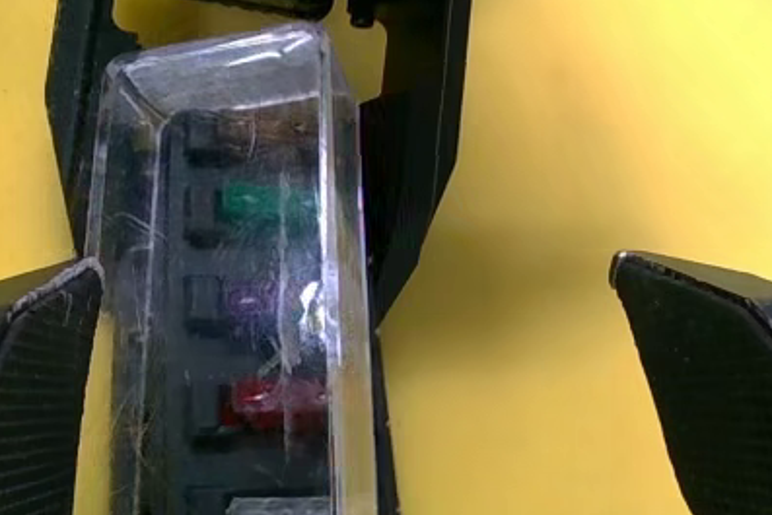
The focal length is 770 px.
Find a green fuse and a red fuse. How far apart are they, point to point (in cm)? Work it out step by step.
Green fuse: pixel (245, 203), depth ≈ 12.2 cm
Red fuse: pixel (263, 403), depth ≈ 11.2 cm
Gap in the image plane ≈ 3.0 cm
Depth gap = 12.2 − 11.2 = 1.0 cm
Straight-line distance = √(gap in the image plane² + depth gap²) = √(3.0² + 1.0²) = 3.2 cm
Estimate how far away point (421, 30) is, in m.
0.148
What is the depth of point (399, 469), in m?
0.147
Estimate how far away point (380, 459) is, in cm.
13.9
